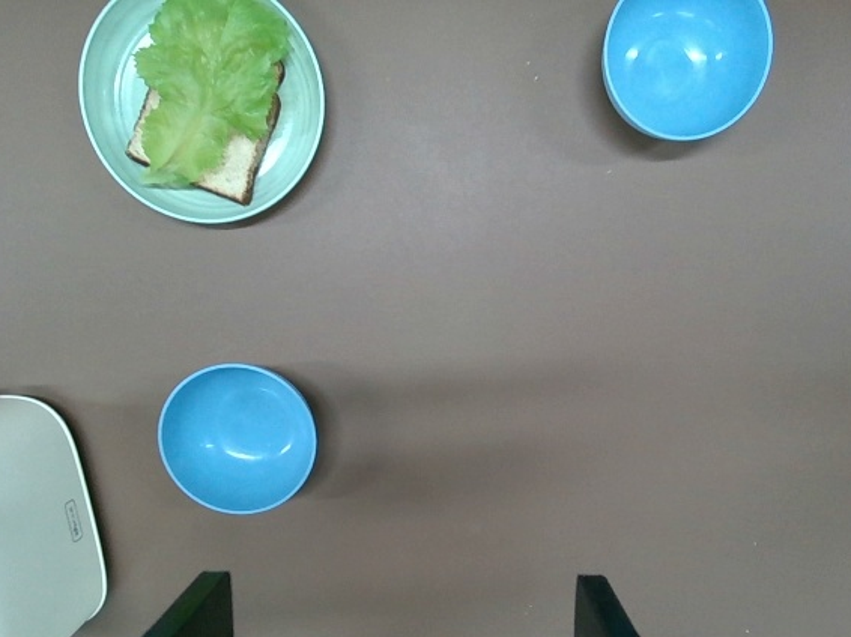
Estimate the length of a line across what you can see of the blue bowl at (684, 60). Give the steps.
Actual size ≈ 13.0 cm
Edge pixels: (603, 70), (769, 70)
Apparent size = 769 - 603 = 166 px
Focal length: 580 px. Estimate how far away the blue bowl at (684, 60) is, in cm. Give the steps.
Depth = focal length * actual size / apparent size = 580 * 13.0 / 166 = 45.4 cm
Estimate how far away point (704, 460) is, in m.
0.568
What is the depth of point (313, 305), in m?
0.533
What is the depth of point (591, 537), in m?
0.580
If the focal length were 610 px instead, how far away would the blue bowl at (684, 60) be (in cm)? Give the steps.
Depth = focal length * actual size / apparent size = 610 * 13.0 / 166 = 47.8 cm
